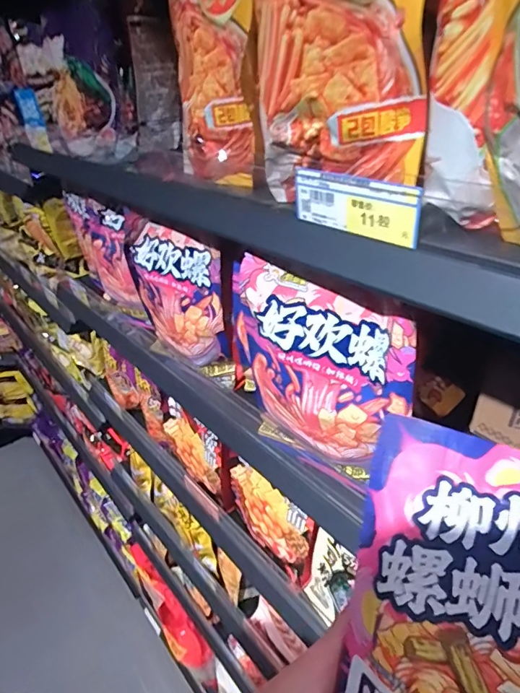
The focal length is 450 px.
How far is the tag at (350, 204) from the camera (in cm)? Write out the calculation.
Edge pixels: (295, 196), (420, 218)
Physical span ≈ 8.3 cm
Span in the image = sqrt((420 - 295)^2 + (218 - 196)^2) = 127 px
Depth = focal length * physical span / span in the image = 450 * 8.3 / 127 = 29.4 cm
